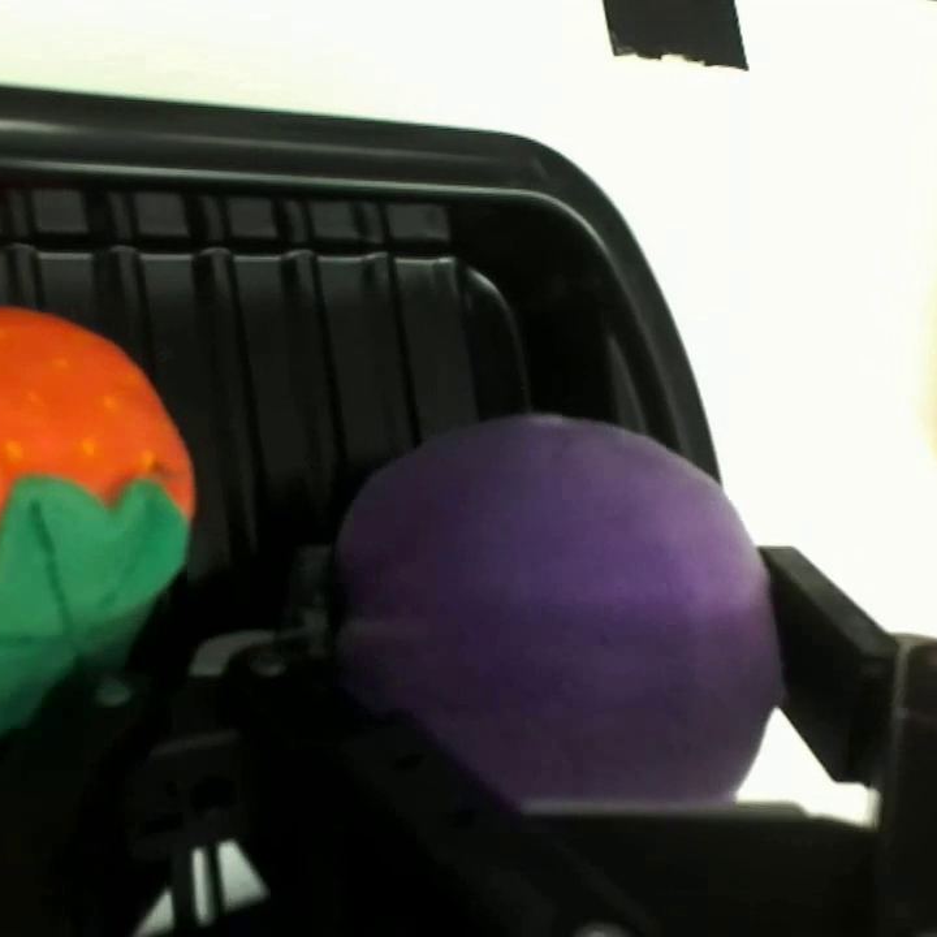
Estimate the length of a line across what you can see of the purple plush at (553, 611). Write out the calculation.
True size ≈ 6.1 cm
Edge pixels: (349, 611), (771, 611)
Size in the image = 771 − 349 = 422 px
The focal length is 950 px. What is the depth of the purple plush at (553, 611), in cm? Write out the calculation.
Depth = focal length × true size / size in the image = 950 × 6.1 / 422 = 13.7 cm
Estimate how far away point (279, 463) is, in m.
0.177
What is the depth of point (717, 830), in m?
0.093
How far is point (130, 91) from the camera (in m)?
0.175
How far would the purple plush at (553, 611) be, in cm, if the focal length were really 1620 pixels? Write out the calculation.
Depth = focal length × true size / size in the image = 1620 × 6.1 / 422 = 23.4 cm
